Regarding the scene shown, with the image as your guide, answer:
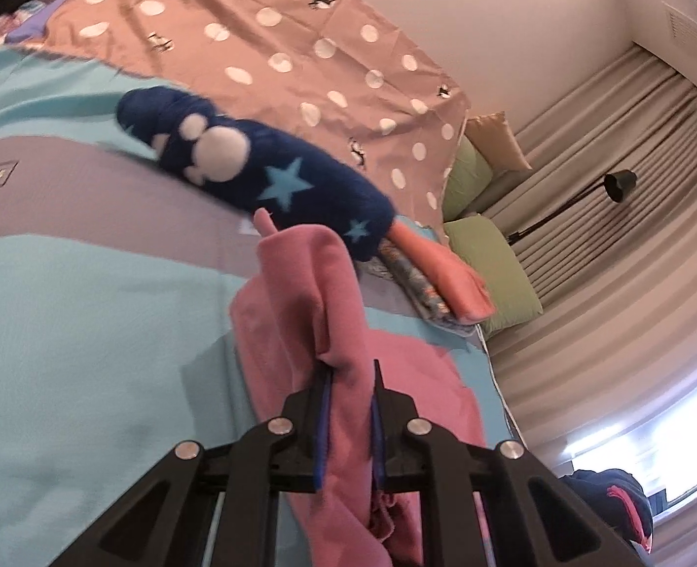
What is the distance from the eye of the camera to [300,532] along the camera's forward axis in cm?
15.0

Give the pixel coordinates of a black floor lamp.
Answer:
(620, 185)

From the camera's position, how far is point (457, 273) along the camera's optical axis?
477 millimetres

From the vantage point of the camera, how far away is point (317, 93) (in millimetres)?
709

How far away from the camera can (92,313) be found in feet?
0.461

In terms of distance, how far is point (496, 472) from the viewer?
0.058m

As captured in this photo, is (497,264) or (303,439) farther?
(497,264)

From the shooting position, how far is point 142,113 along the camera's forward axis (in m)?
0.234

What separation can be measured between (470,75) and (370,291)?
49.13 inches

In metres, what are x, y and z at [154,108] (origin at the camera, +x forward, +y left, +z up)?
(0.237, 0.207, 0.189)

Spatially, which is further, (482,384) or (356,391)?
(482,384)

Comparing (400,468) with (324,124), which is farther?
(324,124)

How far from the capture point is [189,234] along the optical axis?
0.237 m

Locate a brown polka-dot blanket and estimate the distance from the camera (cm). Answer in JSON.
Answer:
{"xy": [297, 71], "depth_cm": 66.4}

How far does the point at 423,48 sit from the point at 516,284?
102.1cm

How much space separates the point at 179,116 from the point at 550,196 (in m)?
1.564

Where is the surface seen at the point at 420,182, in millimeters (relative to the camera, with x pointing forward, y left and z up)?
(1042, -262, 369)

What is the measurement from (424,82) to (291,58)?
0.543m

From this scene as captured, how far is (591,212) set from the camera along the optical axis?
103.4 cm
